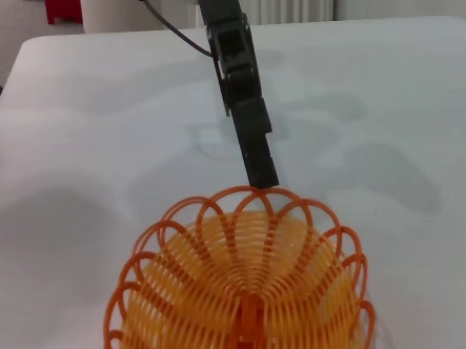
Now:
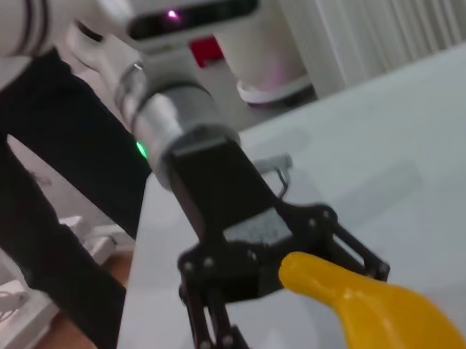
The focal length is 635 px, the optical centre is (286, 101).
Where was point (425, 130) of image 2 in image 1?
[288, 59]
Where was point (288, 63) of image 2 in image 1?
hidden
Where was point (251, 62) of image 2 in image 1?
[110, 26]
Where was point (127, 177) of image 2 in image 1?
out of view
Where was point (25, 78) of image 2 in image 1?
out of view
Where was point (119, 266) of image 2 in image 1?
out of view
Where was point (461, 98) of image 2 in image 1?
[320, 47]
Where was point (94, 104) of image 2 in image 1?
out of view
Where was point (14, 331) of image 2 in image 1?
out of view
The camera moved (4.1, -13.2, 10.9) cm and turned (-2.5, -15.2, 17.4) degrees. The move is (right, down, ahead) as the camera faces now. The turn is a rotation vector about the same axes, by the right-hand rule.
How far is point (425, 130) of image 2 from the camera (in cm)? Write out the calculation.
In image 1: (288, 59)
Lens distortion: small
With the camera's turn undone = (288, 59) rotated by (2.5, 15.2, -17.4) degrees = (441, 5)
Parallax in y = 5 - 130 = -125 px
Pixels from centre = 5 - 101 = -96 px
Depth = (focal length × move down - pixels from centre × move ahead) / parallax = (635 × (-13.2) - (-96) × 10.9) / (-125) = (-8382 - (-1046.4)) / (-125) = -7335.6 / (-125) = 58.7 cm
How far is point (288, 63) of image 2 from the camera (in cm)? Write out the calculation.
In image 1: hidden, so can't triangulate
Depth ≈ 234.8 cm
